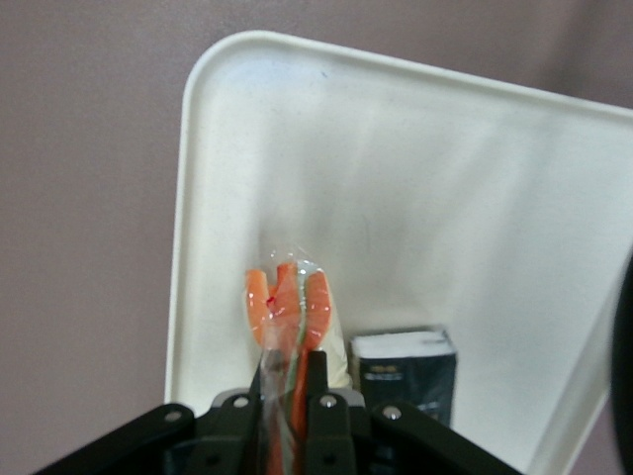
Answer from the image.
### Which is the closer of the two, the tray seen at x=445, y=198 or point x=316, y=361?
point x=316, y=361

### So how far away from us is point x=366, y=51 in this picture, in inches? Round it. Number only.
7

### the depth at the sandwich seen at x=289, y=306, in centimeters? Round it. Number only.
18

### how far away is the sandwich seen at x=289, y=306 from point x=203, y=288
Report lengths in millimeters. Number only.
52

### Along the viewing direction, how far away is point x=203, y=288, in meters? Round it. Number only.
0.20

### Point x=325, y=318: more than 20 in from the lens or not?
No.

